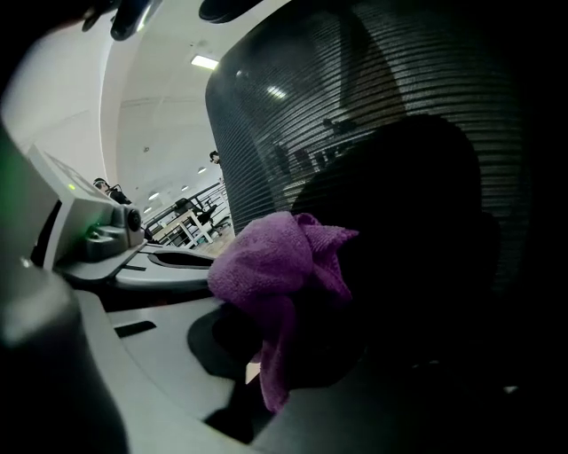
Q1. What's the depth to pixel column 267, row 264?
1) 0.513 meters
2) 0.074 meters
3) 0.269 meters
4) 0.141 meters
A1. 2

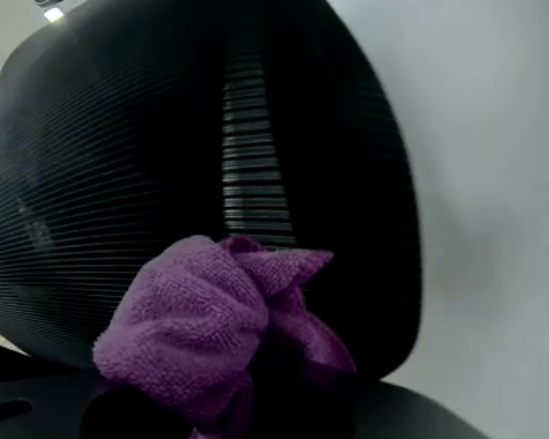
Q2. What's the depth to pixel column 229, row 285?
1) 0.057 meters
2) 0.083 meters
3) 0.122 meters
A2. 2

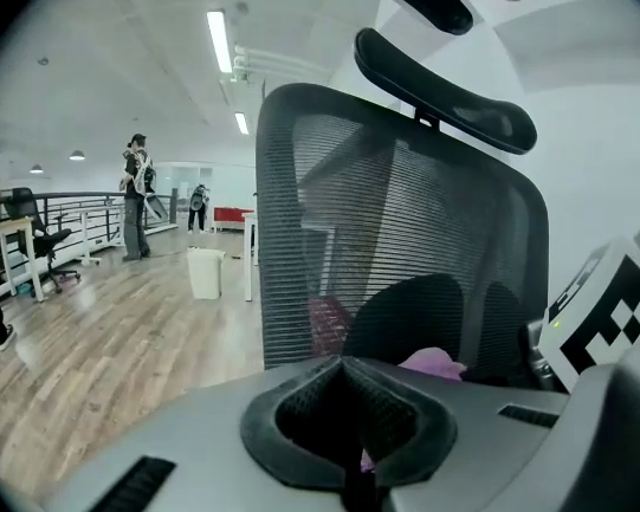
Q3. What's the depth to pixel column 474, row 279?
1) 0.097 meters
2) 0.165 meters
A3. 2

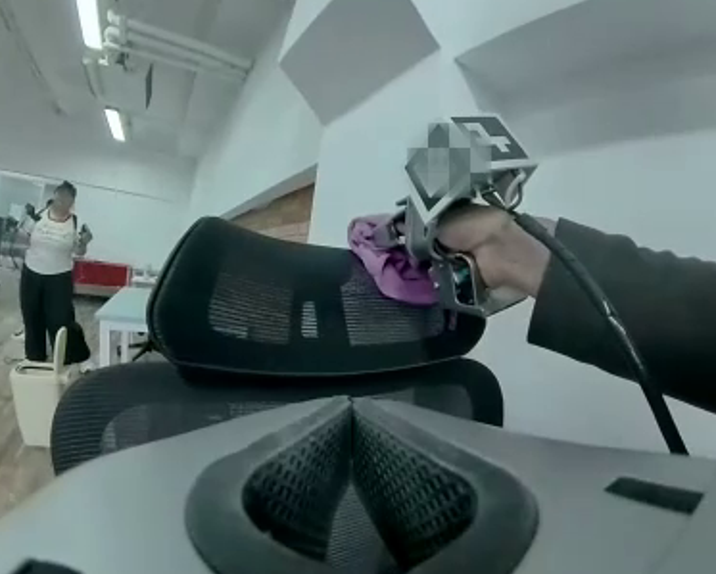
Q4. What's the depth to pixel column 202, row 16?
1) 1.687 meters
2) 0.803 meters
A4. 1

